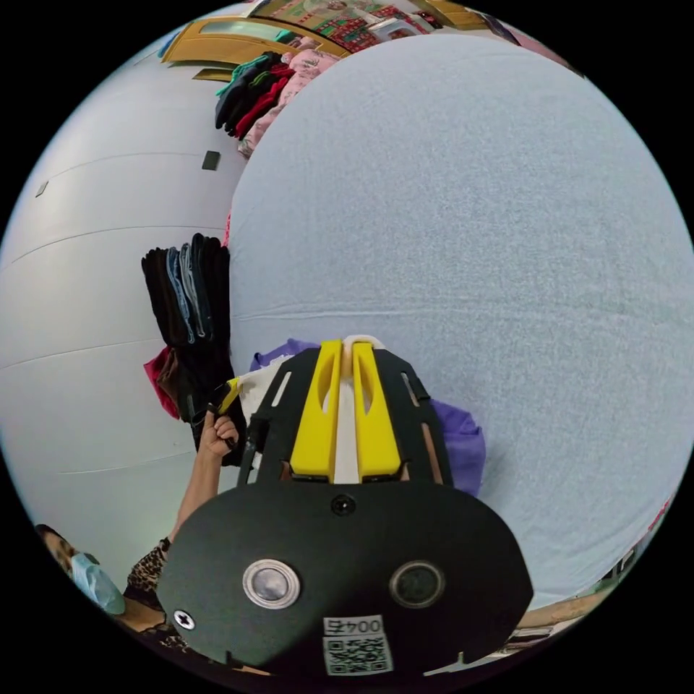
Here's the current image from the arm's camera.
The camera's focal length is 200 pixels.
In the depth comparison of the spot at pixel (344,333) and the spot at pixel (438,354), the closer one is the spot at pixel (438,354).
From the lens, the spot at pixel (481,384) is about 13.7 centimeters away.
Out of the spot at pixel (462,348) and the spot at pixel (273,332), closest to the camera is the spot at pixel (462,348).
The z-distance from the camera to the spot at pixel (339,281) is 23.8 centimeters.
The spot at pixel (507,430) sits 12.2 centimeters from the camera.
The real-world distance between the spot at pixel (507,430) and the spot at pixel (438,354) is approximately 8.7 centimeters.
